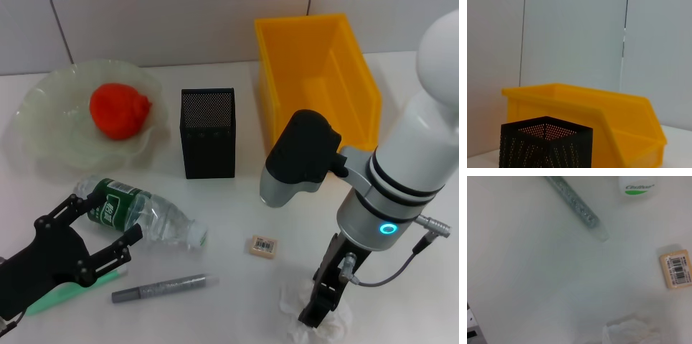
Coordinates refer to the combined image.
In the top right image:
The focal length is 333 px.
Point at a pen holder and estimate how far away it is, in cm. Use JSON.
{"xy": [545, 154], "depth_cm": 31.0}
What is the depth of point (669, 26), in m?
0.844
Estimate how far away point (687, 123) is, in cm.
82.2
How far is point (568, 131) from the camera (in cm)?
38.0
